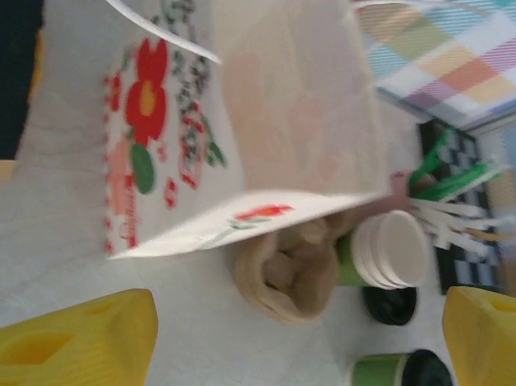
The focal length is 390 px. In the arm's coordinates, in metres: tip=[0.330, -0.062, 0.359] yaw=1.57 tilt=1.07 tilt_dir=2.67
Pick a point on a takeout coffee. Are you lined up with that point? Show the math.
Takeout coffee: at (401, 377)
Going straight down, the gripper lands at: (47, 337)
Gap right in the picture ≈ 0.347 m
Gap up in the picture ≈ -0.042 m
Picture right, in the arm's axes = (cos(yaw), sin(yaw)) = (cos(1.57), sin(1.57)) = (0.001, 1.000)
Picture up, in the arm's axes = (-sin(yaw), cos(yaw)) = (-1.000, 0.001)
Move = gap right × picture right + gap up × picture up = 0.347 × (0.001, 1.000) + (-0.042) × (-1.000, 0.001) = (0.042, 0.347) m
New position = tip + move = (0.330, -0.062) + (0.042, 0.347) = (0.372, 0.285) m
Length of the move = √(0.042² + 0.347²) = 0.350 m
Lined up (within 0.02 m)? 0.350 ≥ 0.02, so no
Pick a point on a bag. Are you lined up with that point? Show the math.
Bag: at (272, 93)
Going straight down, the gripper lands at: (47, 337)
Gap right in the picture ≈ 0.110 m
Gap up in the picture ≈ 0.209 m
Picture right, in the arm's axes = (cos(yaw), sin(yaw)) = (cos(1.57), sin(1.57)) = (0.001, 1.000)
Picture up, in the arm's axes = (-sin(yaw), cos(yaw)) = (-1.000, 0.001)
Move = gap right × picture right + gap up × picture up = 0.110 × (0.001, 1.000) + 0.209 × (-1.000, 0.001) = (-0.209, 0.110) m
New position = tip + move = (0.330, -0.062) + (-0.209, 0.110) = (0.121, 0.048) m
Length of the move = √((-0.209)² + 0.110²) = 0.236 m
Lined up (within 0.02 m)? 0.236 ≥ 0.02, so no
